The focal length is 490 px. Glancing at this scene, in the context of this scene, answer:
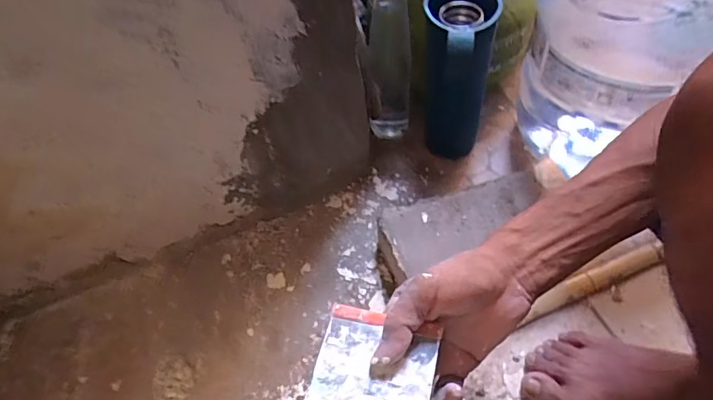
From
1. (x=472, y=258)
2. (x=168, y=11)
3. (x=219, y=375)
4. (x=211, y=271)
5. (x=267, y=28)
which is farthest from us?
(x=211, y=271)

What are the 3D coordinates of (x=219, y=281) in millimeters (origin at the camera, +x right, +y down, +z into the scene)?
(-172, 103, 637)

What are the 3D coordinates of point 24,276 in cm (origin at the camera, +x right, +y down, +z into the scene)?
(-38.6, 8.8, 59.8)

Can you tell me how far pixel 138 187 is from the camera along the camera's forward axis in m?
0.564

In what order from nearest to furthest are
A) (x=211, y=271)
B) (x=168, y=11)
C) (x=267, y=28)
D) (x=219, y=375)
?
(x=168, y=11)
(x=267, y=28)
(x=219, y=375)
(x=211, y=271)

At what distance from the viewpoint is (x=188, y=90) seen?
0.496m

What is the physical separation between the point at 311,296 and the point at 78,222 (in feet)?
0.901

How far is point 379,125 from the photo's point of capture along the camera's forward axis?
767 mm

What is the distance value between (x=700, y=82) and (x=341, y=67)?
396 mm

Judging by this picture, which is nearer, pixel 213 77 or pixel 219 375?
pixel 213 77

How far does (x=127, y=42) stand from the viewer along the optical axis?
0.436m

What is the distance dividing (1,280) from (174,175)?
0.236m

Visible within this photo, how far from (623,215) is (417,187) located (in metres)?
0.363

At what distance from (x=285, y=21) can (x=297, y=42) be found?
0.090 ft

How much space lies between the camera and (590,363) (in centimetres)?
51.5

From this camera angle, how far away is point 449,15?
58.5 centimetres

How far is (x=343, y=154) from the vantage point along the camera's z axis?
67.3 cm

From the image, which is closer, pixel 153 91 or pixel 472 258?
pixel 472 258

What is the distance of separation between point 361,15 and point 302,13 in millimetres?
338

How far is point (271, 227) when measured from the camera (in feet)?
2.220

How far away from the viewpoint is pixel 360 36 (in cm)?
67.9

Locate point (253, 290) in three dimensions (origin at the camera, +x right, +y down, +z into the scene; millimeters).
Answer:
(-127, 112, 624)

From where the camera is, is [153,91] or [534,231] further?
[153,91]
